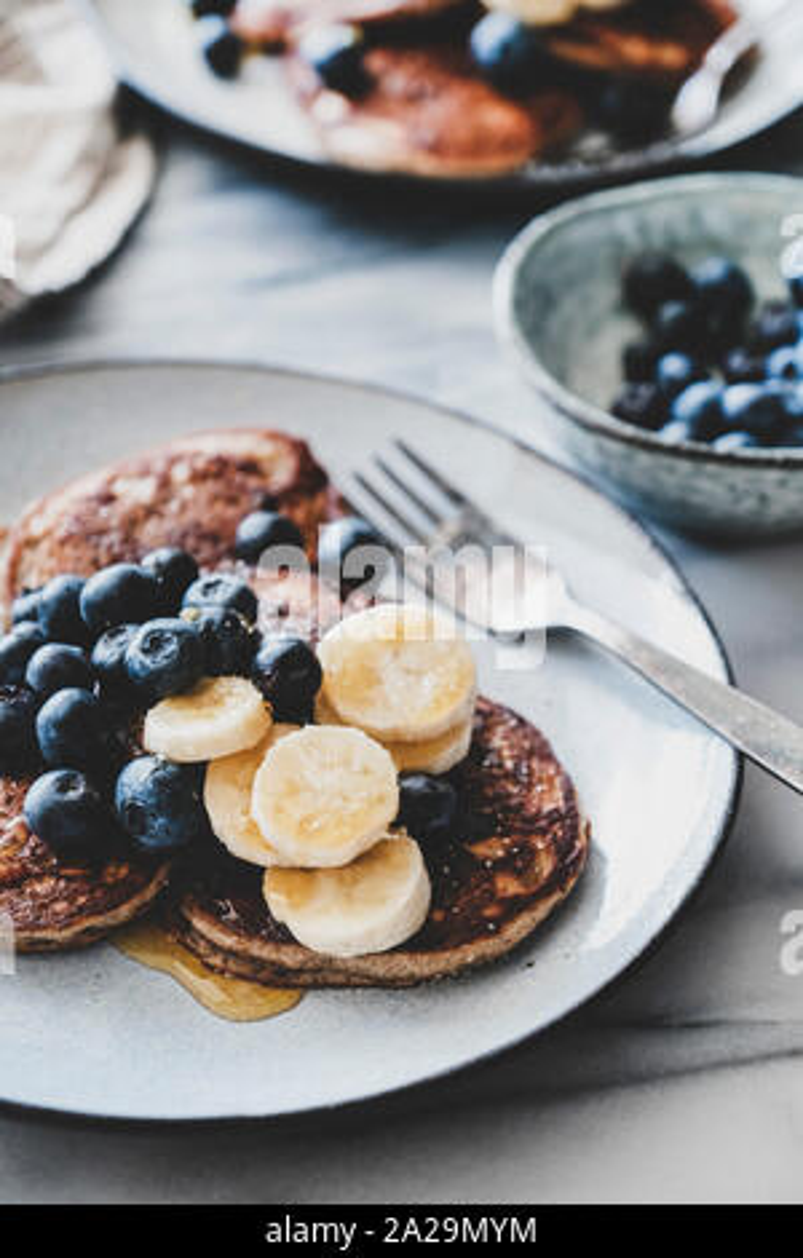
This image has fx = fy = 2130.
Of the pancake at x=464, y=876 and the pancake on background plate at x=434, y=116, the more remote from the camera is the pancake on background plate.
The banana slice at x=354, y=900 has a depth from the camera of 39.6cm.
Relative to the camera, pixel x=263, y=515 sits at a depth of 47.8cm.
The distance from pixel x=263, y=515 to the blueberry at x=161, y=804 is 9.7cm.
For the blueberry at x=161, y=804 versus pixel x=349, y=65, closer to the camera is the blueberry at x=161, y=804.
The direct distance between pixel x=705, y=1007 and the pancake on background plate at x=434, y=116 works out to 30.9cm.
